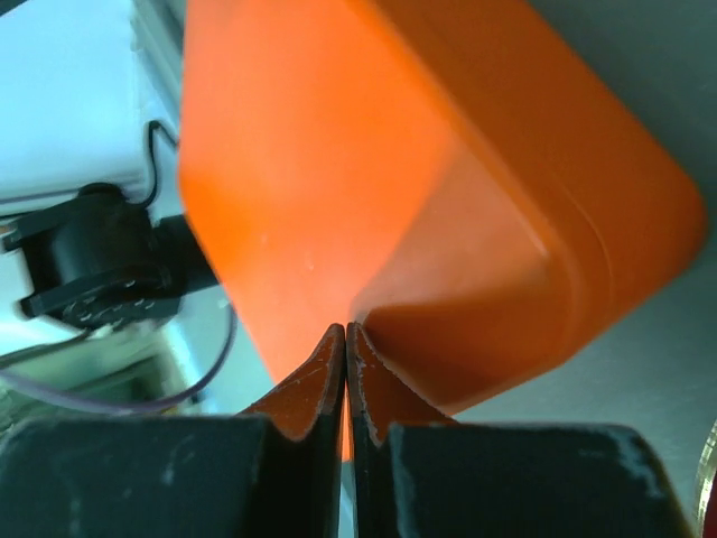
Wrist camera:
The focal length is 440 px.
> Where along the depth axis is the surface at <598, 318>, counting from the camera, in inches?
3.6 in
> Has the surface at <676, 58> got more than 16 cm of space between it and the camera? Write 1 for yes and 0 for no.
0
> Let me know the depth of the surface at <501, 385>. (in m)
0.107 m
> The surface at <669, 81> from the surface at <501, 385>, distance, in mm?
90 mm
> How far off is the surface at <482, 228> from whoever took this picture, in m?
0.097 m
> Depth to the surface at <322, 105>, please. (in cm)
12.7 cm
